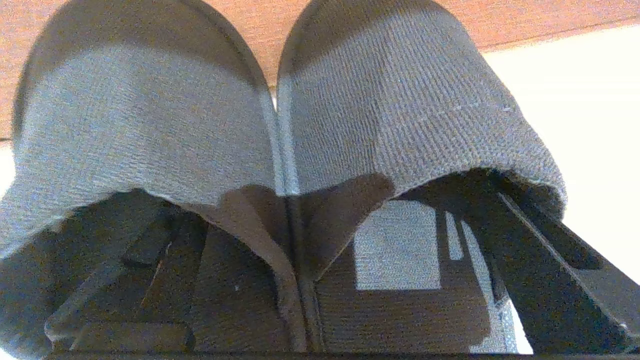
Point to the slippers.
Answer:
[284,123]

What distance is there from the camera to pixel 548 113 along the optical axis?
0.653 feet

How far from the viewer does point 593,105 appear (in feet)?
0.68

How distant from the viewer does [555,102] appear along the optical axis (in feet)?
0.67

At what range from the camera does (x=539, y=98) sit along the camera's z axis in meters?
0.20

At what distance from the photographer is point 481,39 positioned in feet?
0.69
